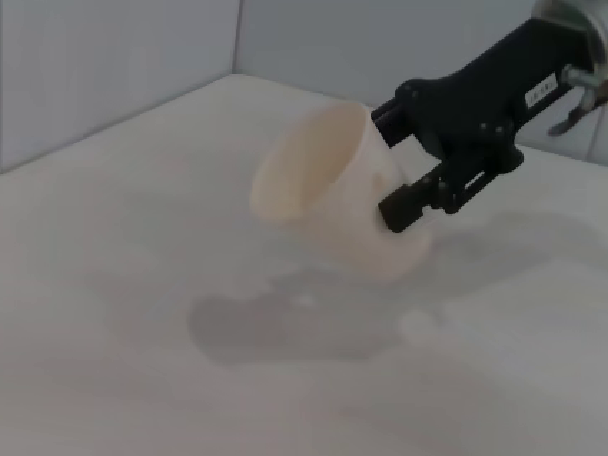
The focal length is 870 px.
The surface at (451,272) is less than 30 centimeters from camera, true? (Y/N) N
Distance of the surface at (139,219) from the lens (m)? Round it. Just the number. 0.62
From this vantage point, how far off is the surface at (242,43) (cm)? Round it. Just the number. 96
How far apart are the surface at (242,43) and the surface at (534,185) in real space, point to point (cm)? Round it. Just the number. 36
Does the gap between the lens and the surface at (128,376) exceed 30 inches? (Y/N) N
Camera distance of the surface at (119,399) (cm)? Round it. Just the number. 43
